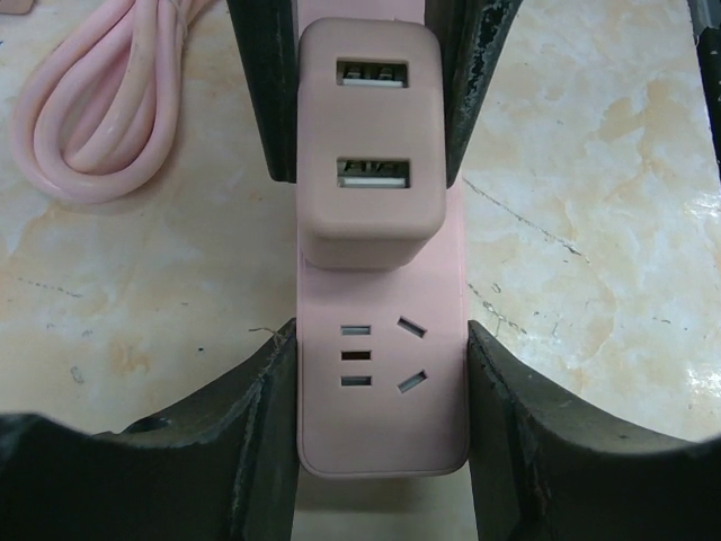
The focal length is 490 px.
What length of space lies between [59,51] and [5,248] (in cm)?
8.9

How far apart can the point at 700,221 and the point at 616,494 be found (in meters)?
0.18

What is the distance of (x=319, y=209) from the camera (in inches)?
3.34

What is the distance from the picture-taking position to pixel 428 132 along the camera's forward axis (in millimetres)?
86

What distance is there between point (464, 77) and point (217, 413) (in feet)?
0.23

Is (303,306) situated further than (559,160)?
No

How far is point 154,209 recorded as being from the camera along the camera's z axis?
17.7 centimetres

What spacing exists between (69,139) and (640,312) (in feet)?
0.72

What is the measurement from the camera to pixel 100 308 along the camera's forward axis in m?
0.16

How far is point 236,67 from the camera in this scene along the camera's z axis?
20.7cm

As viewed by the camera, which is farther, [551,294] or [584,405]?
[551,294]

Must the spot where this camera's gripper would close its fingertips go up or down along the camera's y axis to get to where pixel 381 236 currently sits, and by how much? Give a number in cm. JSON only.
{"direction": "up", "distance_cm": 2.5}

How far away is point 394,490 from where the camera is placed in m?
0.14

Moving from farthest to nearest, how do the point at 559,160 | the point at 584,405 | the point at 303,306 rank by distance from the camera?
the point at 559,160
the point at 303,306
the point at 584,405

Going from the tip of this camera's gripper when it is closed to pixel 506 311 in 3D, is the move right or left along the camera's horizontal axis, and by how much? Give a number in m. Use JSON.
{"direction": "right", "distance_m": 0.043}

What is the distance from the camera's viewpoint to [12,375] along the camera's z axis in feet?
0.49

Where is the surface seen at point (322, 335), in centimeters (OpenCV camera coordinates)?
(-0.9, 1.6, 12.3)

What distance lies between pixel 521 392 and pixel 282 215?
114 mm

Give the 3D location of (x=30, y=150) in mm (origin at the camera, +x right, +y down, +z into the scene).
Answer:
(-121, -44, 184)

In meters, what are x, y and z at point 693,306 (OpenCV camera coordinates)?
(0.122, 0.013, 0.170)

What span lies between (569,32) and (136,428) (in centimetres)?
24.7

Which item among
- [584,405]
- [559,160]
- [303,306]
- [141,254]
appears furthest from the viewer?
[559,160]

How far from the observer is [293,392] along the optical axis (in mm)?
115

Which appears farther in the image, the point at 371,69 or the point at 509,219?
the point at 509,219

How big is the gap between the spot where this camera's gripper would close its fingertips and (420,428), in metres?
0.04

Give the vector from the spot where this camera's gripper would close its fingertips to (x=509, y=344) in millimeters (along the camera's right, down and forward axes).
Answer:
(43, 5, 12)

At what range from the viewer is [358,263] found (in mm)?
111
